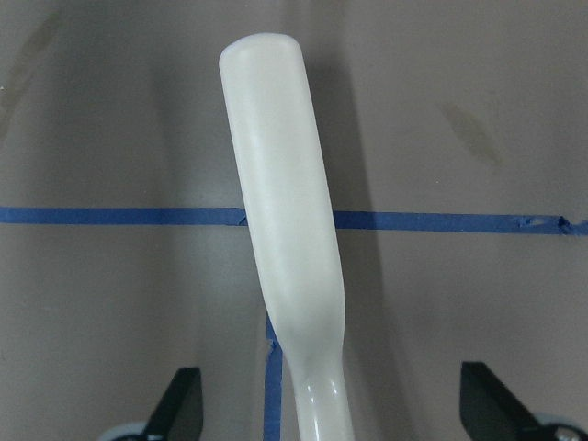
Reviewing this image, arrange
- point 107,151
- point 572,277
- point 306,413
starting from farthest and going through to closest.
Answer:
point 107,151, point 572,277, point 306,413

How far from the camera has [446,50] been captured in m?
0.231

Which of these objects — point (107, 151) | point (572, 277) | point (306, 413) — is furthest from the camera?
point (107, 151)

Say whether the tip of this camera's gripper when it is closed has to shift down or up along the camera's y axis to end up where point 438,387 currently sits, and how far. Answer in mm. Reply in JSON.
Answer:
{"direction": "down", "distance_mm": 34}

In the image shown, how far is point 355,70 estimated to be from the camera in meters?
0.236

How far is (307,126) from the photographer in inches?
7.39

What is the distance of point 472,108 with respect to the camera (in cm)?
23.0

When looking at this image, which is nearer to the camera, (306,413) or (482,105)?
(306,413)

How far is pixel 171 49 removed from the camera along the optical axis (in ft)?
0.807

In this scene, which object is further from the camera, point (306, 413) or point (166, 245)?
point (166, 245)

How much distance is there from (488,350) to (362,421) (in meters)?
0.080

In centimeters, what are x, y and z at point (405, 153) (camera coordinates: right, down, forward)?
(6.0, -3.7, 23.4)

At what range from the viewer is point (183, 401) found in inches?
4.82

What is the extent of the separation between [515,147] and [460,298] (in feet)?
0.283

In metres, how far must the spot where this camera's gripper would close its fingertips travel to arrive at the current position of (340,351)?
0.040

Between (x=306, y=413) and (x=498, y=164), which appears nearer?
(x=306, y=413)

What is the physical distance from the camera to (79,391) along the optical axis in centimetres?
25.5

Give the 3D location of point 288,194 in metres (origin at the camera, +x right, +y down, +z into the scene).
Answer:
(-0.003, -0.012, 0.187)

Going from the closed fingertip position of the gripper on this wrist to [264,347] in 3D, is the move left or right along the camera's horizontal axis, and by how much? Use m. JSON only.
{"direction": "left", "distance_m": 0.030}

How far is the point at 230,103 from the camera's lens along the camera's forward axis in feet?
0.627

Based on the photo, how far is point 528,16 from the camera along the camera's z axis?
0.226m

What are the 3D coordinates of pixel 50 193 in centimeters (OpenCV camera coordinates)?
(-14.7, -1.6, 25.5)

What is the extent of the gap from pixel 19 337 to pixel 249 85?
21.1 cm

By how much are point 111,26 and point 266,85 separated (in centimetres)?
12.8

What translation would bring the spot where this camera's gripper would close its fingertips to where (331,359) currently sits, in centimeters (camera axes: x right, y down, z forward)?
(0.4, 0.6, 3.4)

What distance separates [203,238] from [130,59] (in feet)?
0.371

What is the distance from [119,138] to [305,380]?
0.171 m
